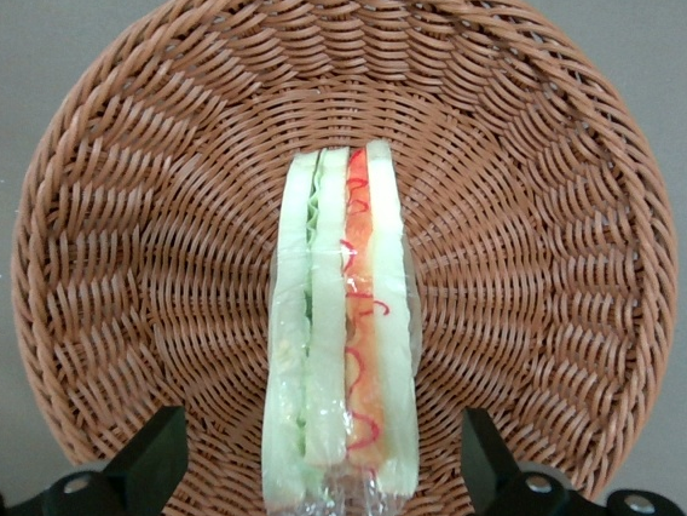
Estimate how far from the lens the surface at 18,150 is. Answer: 263 millimetres
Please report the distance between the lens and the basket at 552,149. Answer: 212 millimetres
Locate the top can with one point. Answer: No top can in this image
